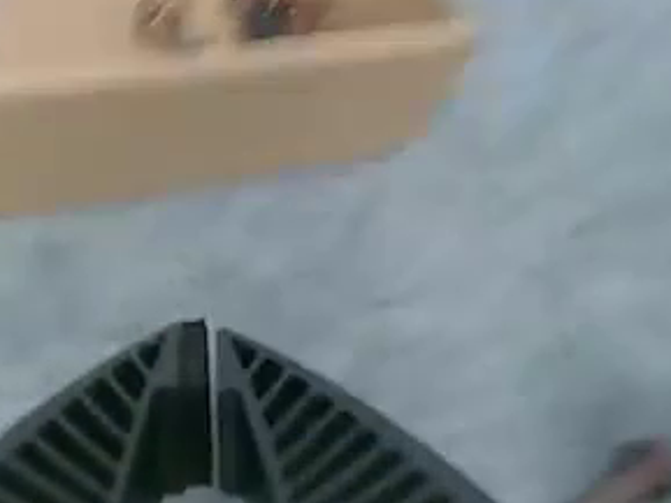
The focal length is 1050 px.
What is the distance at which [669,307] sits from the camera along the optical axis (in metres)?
0.35

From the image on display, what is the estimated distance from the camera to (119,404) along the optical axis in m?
0.12

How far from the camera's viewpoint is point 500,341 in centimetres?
31.4

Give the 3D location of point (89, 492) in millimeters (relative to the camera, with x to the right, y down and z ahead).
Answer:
(-24, 23, 102)

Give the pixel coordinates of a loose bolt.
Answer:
(616,494)

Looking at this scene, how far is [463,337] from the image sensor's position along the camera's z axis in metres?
0.31

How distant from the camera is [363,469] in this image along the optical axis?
104 millimetres

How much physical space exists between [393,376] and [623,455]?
0.248ft

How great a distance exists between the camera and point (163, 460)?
121 millimetres

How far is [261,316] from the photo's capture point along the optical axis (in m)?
0.28

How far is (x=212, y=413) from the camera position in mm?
122

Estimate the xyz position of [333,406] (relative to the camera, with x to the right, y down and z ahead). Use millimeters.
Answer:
(0, 17, 115)

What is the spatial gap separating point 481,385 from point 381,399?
1.27 inches
